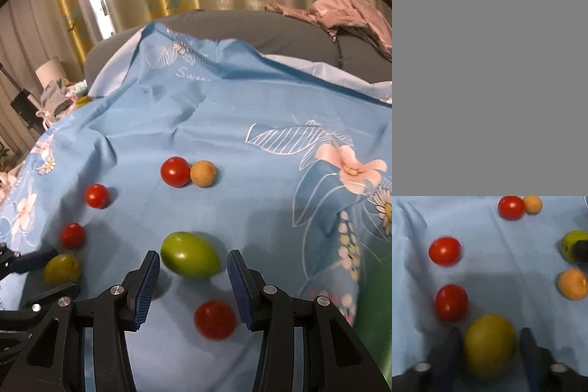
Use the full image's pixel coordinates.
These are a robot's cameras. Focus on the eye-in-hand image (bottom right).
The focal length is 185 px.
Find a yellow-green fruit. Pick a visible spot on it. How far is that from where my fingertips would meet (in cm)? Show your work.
Where the fingertips would meet: pixel (492, 334), depth ≈ 13.1 cm
Yellow-green fruit: pixel (490, 345), depth ≈ 9.9 cm
Forward = object depth - fingertip depth = 9.9 - 13.1 = -3.2 cm
Right of the fingertips ≈ -0.1 cm
Down from the fingertips ≈ -0.2 cm
Total distance = sqrt(forward^2 + right^2 + down^2) = sqrt((-3.2)^2 + (-0.1)^2 + (-0.2)^2) = 3.2 cm
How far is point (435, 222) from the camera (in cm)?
20.2
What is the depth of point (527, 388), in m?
0.114
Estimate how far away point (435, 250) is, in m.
0.155
